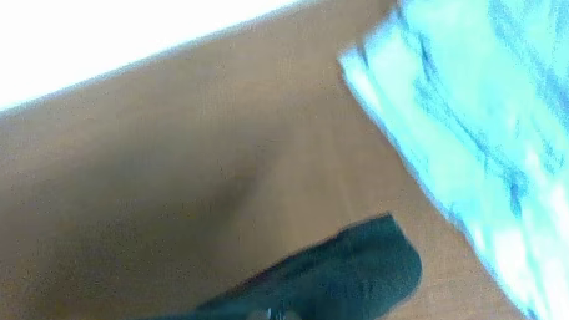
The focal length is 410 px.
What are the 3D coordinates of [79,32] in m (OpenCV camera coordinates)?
(-0.270, -0.167, 0.530)

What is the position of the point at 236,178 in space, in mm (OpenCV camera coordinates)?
(-51, 20, 429)

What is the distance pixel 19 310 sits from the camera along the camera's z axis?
441 mm

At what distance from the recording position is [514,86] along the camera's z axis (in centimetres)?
35.7

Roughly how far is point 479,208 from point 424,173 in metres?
0.05

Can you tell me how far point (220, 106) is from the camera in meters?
0.47

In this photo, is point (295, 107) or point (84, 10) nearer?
point (295, 107)

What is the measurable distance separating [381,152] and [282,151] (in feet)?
0.33

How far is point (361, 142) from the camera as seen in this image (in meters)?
0.40

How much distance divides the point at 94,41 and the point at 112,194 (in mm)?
223

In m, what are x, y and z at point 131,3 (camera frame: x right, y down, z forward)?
(-0.189, -0.194, 0.505)

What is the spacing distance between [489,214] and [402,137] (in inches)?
4.05

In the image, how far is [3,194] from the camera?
523mm

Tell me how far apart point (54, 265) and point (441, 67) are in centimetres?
46.8

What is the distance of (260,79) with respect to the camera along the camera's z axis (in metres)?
0.47

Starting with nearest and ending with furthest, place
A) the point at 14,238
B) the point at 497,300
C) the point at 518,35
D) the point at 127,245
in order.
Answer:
1. the point at 497,300
2. the point at 518,35
3. the point at 127,245
4. the point at 14,238

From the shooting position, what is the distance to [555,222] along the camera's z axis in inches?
12.35

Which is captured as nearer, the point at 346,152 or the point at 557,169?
the point at 557,169

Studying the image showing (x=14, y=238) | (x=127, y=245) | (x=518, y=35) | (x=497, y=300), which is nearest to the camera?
(x=497, y=300)

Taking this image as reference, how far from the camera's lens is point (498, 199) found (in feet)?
1.11

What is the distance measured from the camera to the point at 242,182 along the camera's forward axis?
0.42 meters

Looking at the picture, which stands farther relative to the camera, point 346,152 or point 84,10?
point 84,10

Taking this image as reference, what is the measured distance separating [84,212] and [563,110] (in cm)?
49.4
